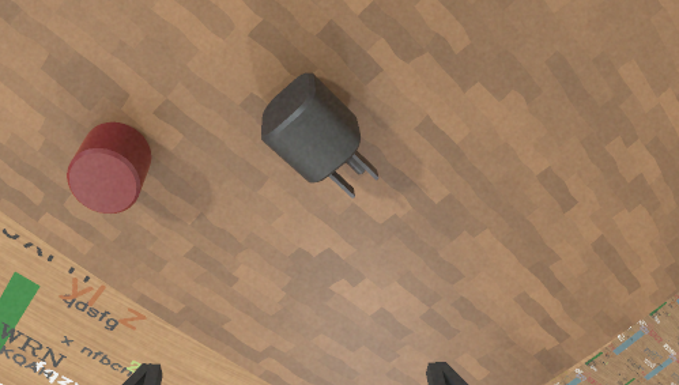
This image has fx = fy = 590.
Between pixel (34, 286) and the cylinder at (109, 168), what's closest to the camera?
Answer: The cylinder at (109, 168), it seems.
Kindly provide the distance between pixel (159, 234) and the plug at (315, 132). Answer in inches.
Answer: ~4 in
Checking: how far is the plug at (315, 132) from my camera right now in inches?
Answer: Close to 8 in.
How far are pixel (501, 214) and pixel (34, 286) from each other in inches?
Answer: roughly 10 in
